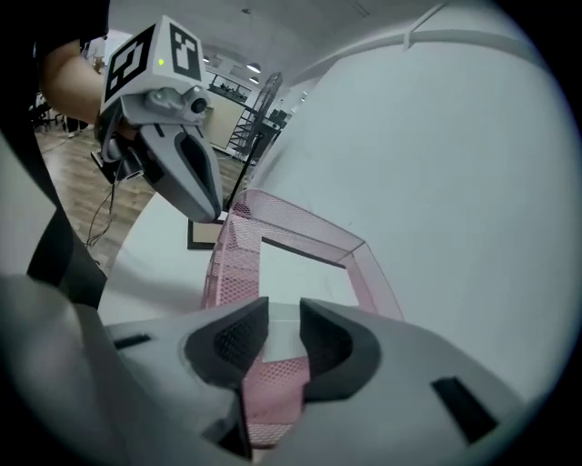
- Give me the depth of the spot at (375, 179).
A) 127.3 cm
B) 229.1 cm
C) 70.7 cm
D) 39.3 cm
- D
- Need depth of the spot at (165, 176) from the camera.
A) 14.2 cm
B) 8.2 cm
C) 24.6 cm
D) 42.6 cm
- B
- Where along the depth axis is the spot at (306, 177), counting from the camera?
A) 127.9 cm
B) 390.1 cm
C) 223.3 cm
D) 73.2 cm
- D
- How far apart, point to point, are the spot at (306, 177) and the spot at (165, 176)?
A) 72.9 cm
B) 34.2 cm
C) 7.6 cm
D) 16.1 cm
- A
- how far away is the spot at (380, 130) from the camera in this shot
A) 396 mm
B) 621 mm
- A
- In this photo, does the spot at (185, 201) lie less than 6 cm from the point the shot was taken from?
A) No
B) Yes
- A
